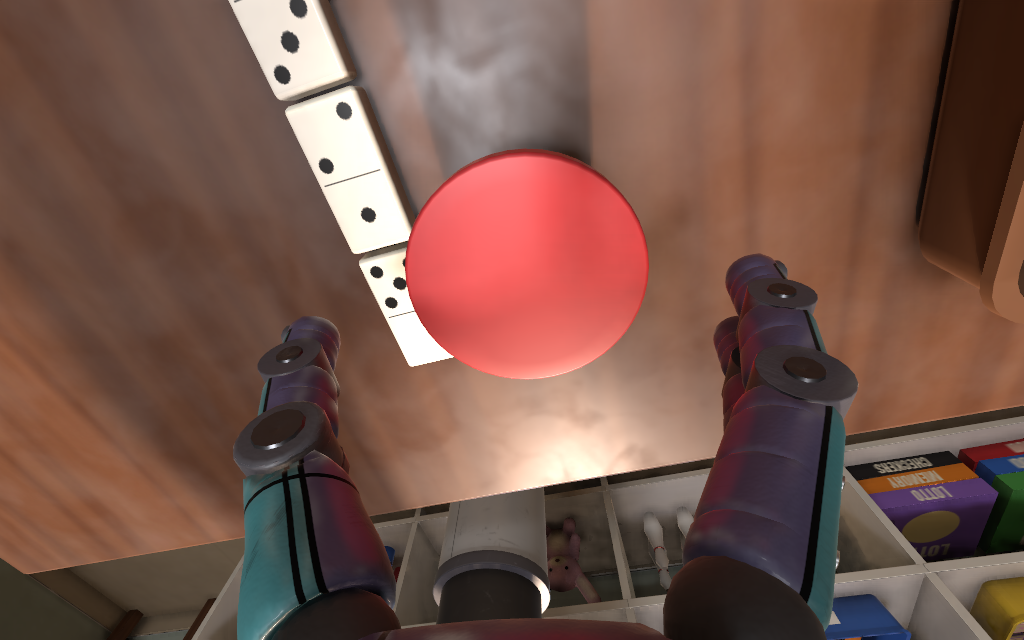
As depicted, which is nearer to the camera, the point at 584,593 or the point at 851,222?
the point at 851,222

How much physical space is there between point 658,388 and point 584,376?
3.6cm

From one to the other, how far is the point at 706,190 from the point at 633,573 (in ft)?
5.184

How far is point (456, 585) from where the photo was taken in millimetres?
498

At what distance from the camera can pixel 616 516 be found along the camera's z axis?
4.209 feet

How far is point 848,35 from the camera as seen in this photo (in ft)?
0.417

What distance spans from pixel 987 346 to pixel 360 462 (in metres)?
0.302

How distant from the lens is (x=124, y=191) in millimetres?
157

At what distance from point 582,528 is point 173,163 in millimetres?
1418

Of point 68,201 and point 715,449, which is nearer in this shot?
point 68,201

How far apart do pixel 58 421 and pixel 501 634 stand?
0.304 metres

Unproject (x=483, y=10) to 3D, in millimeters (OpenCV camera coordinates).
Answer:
(-9, -96, 127)

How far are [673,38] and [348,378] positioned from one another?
0.188m

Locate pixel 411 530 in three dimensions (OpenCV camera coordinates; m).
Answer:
(-0.320, 0.670, 1.305)

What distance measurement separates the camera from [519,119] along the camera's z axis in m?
0.141

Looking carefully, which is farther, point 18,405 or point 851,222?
point 18,405

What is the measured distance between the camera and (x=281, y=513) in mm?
51

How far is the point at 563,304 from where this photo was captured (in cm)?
11.0

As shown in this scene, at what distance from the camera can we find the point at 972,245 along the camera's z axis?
0.430 ft

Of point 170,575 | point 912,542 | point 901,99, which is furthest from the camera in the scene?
point 170,575

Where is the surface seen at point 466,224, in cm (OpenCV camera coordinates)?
(-1.1, -2.3, 10.1)

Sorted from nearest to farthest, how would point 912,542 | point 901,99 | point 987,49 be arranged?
point 987,49, point 901,99, point 912,542

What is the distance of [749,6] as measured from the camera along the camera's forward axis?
124 millimetres
